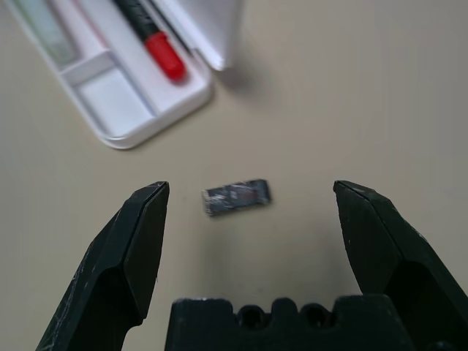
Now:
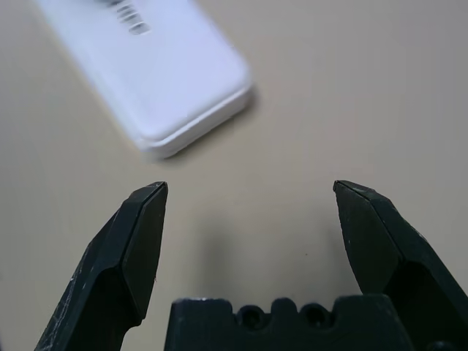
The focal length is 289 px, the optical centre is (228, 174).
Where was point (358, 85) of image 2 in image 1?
[327, 45]
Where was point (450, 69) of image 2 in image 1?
[424, 34]
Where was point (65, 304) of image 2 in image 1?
on the gripper
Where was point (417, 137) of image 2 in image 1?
[385, 101]
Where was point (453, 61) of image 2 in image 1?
[427, 27]
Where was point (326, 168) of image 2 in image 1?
[288, 128]
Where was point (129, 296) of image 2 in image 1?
on the gripper
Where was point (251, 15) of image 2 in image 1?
out of view
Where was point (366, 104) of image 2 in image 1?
[334, 65]
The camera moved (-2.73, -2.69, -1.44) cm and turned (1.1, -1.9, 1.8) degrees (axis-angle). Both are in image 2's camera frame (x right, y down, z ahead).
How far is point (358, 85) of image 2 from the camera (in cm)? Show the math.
In image 1: (327, 45)
Lens distortion: small
With the camera's turn undone = (327, 45) rotated by (-1.1, 1.9, -1.8) degrees = (333, 47)
Shift in y = 47 - 85 = -38 px
Pixels from centre = 47 - 174 = -127 px
Depth = (focal length × move down - pixels from centre × move ahead) / shift = (289 × (-2.69) - (-127) × (-1.44)) / (-38) = (-777.41 - 182.88) / (-38) = -960.29 / (-38) = 25.3 cm
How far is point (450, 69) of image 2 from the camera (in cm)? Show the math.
In image 1: (424, 34)
Lens distortion: small
With the camera's turn undone = (424, 34) rotated by (-1.1, 1.9, -1.8) degrees = (432, 31)
Shift in y = 31 - 69 = -38 px
Pixels from centre = 31 - 174 = -143 px
Depth = (focal length × move down - pixels from centre × move ahead) / shift = (289 × (-2.69) - (-143) × (-1.44)) / (-38) = (-777.41 - 205.92) / (-38) = -983.33 / (-38) = 25.9 cm
